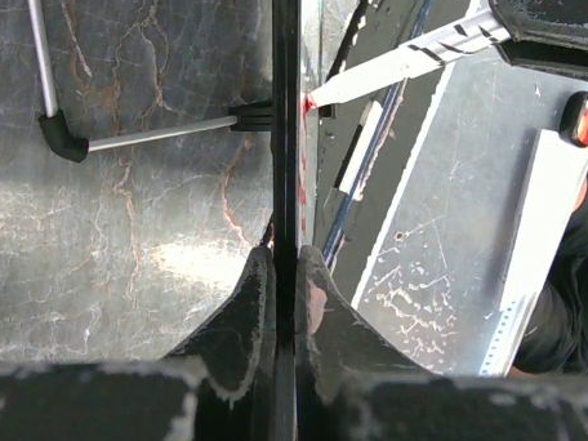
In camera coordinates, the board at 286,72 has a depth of 109 millimetres.
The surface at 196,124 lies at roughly 292 millimetres from the camera.
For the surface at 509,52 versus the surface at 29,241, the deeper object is the surface at 29,241.
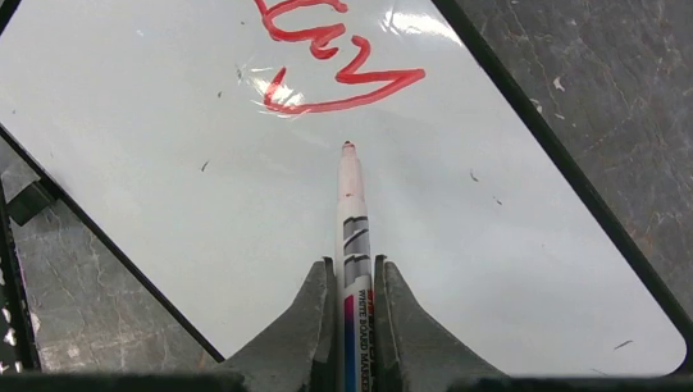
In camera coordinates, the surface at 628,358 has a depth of 221 millimetres.
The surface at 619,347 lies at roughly 221 millimetres from the camera.
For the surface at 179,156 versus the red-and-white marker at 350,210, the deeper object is the surface at 179,156.
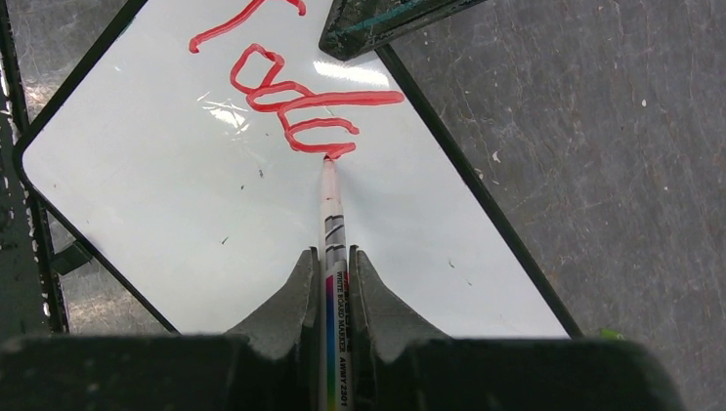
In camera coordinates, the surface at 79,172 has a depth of 225 millimetres.
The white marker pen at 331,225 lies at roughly 154 millimetres from the camera.
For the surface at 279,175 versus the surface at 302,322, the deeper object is the surface at 279,175.
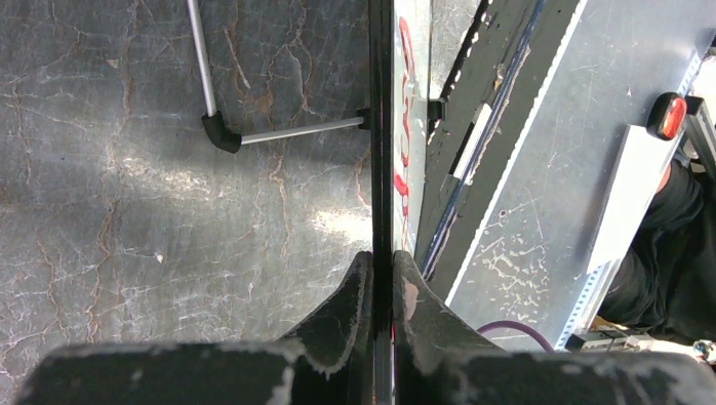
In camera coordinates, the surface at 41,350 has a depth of 239 millimetres.
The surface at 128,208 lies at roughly 240 millimetres from the camera.
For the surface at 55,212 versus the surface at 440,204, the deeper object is the surface at 440,204.
